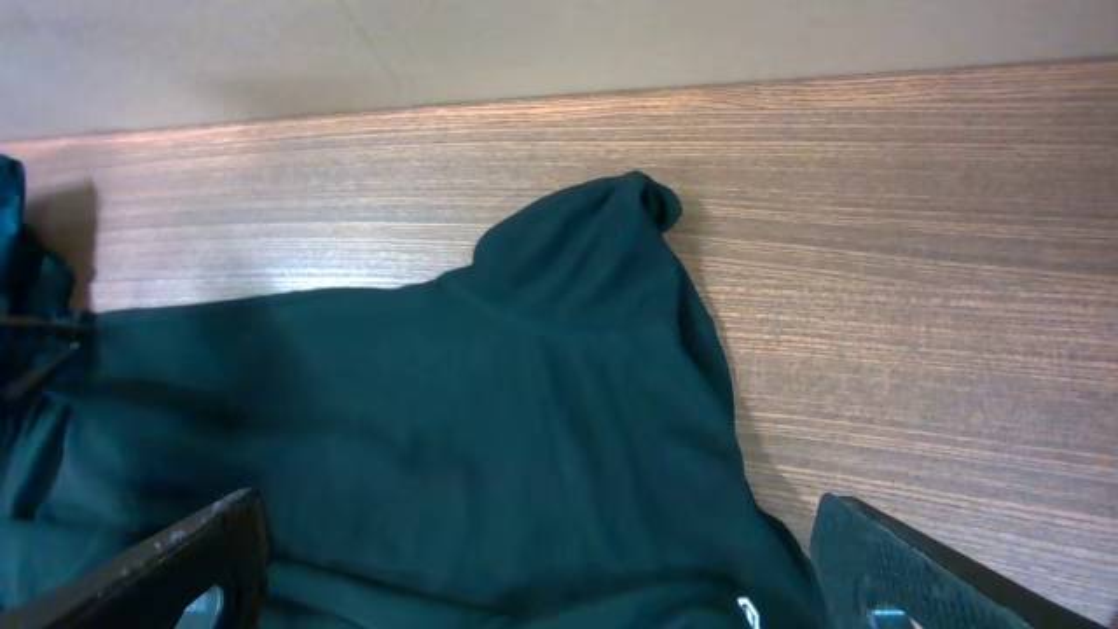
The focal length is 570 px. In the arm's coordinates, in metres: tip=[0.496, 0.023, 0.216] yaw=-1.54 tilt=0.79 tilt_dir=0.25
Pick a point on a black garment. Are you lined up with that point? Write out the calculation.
Black garment: at (472, 420)
Spot straight below the gripper: (644, 515)
Offset right in the picture ~ -0.101 m
Offset up in the picture ~ 0.055 m
Picture right, in the arm's axes = (cos(yaw), sin(yaw)) = (cos(-1.54), sin(-1.54)) = (0.031, -1.000)
Picture up, in the arm's axes = (-sin(yaw), cos(yaw)) = (1.000, 0.031)
Move = offset right * picture right + offset up * picture up = -0.101 * (0.031, -1.000) + 0.055 * (1.000, 0.031) = (0.052, 0.103) m
Goal = tip + move = (0.496, 0.023) + (0.052, 0.103) = (0.548, 0.126) m
Length of the move = sqrt(0.052**2 + 0.103**2) = 0.115 m
Lined up (within 0.02 m)? 0.115 >= 0.02, so no
